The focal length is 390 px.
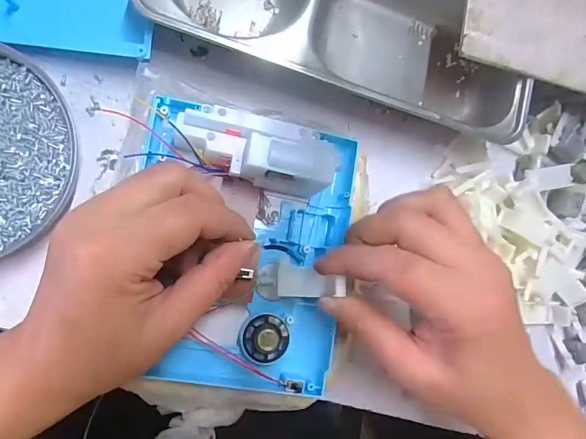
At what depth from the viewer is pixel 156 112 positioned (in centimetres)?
22.9

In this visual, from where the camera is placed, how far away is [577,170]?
0.35 meters

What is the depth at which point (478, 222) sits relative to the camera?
304 millimetres

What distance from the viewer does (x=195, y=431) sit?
9.17 inches

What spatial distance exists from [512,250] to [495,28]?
16.2 centimetres

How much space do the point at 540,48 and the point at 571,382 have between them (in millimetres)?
263

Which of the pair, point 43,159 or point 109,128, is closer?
point 43,159

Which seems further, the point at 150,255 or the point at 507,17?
the point at 507,17

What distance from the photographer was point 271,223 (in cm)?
25.2

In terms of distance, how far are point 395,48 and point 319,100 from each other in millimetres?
75

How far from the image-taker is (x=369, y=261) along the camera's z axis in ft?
0.64

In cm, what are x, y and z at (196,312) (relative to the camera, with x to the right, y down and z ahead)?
(-4.6, 4.4, 18.4)

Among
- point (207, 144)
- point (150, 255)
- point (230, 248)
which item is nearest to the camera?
point (150, 255)

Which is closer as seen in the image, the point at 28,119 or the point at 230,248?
the point at 230,248

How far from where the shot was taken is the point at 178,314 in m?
0.18

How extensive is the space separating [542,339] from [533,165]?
0.14 meters

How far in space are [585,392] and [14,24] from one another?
50.4 centimetres

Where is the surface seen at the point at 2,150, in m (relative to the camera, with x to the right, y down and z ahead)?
(-0.181, -0.043, 0.232)

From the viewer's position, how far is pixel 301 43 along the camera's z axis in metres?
0.27

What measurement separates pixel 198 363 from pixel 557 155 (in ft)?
1.04

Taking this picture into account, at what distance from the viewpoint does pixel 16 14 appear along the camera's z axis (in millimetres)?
240

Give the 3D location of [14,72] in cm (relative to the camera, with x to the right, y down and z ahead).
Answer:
(-17.4, -9.2, 23.3)

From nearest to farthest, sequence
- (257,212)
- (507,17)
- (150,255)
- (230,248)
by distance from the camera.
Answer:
1. (150,255)
2. (230,248)
3. (257,212)
4. (507,17)
